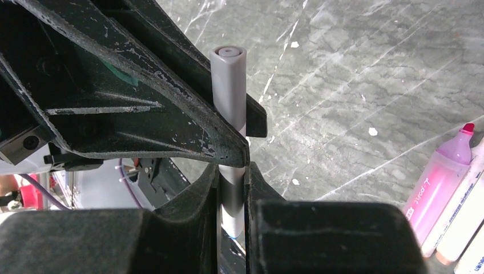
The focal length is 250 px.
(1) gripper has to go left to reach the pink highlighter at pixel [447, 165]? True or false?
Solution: false
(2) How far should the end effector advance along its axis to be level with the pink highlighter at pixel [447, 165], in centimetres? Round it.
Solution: 1
